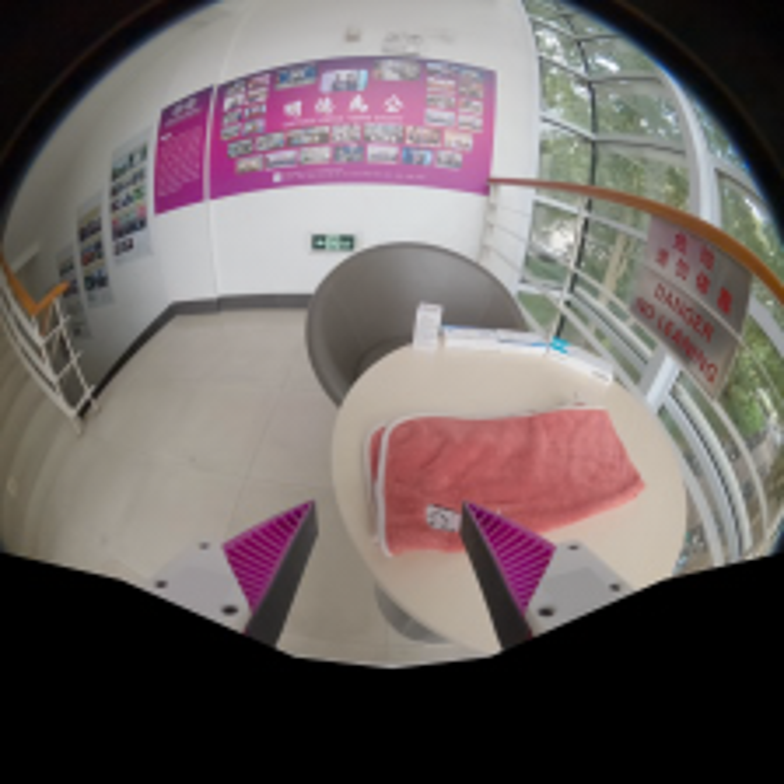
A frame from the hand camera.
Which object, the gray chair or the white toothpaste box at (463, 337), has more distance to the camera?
My answer is the gray chair.
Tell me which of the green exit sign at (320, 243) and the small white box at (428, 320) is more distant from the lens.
Farther: the green exit sign
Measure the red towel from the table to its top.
Its top is 1.4 inches up.
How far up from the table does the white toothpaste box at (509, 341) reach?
It's 0.8 inches tall.
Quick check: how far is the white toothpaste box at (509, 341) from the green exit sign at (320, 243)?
I get 79.8 inches.
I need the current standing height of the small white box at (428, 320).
Its top is 2.9 inches up.
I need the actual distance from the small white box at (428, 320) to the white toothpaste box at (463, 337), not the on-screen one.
About 3.6 inches, straight-line.
